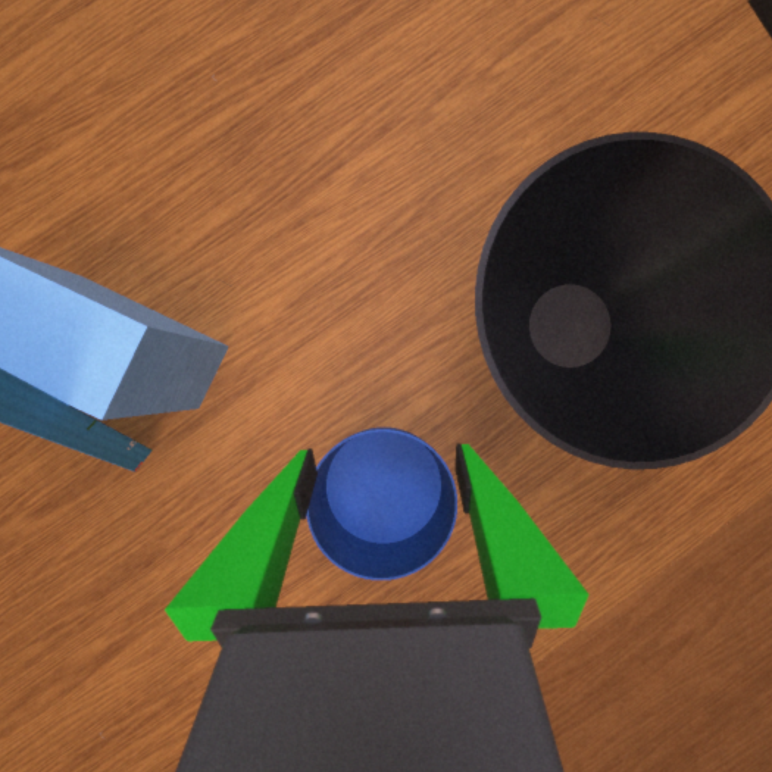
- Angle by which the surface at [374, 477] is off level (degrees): 0
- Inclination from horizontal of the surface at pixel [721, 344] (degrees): 55
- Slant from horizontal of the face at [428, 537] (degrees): 85
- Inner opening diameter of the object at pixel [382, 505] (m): 0.085
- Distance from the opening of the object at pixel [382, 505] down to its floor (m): 0.038
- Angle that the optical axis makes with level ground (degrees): 89
